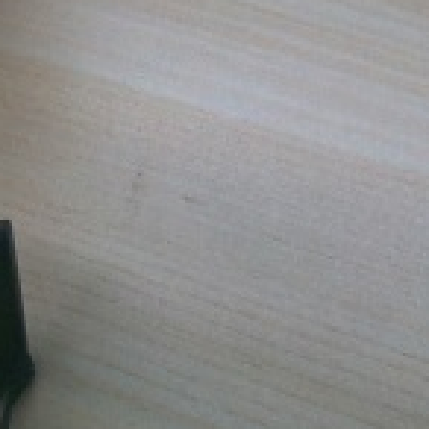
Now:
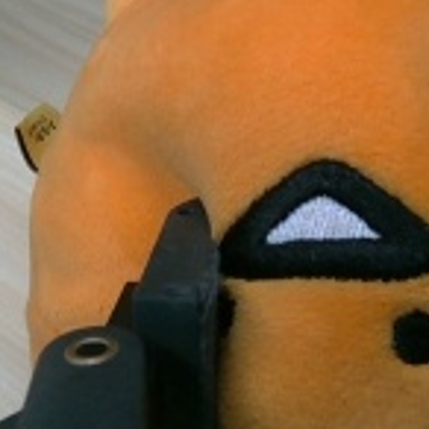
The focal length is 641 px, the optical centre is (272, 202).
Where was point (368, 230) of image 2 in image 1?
out of view
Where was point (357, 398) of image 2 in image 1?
out of view
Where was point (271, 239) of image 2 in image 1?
out of view
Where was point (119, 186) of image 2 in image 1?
out of view
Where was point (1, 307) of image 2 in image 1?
out of view
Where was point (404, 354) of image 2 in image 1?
out of view
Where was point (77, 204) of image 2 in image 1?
out of view
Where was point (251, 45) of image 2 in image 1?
out of view
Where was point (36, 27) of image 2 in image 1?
out of view
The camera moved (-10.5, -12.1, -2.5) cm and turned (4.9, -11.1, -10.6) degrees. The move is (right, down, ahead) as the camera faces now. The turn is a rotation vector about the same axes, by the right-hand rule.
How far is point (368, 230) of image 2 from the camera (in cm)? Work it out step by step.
In image 1: out of view, so can't triangulate
Depth by eye ~ 7.6 cm
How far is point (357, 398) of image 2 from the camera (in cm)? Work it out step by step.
In image 1: out of view, so can't triangulate
Depth by eye ~ 7.5 cm
